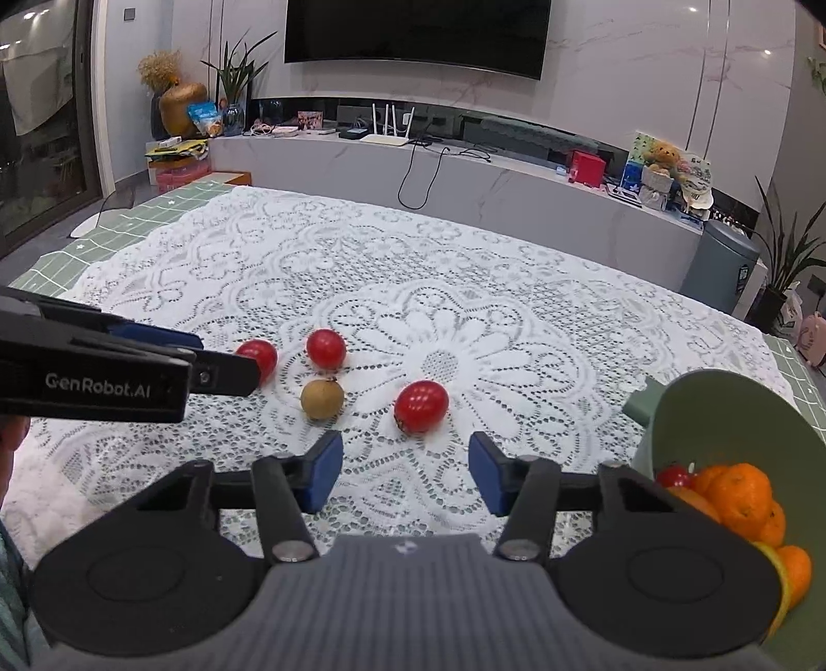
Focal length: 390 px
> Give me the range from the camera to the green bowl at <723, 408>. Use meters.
Its depth is about 0.190 meters.
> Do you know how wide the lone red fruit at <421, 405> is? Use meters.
Around 0.036 meters, I'd say.
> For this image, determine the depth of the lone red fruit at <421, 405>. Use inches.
It's roughly 9.1 inches from the lens.
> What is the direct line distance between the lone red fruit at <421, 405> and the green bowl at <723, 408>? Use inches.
Roughly 8.1 inches in a straight line.
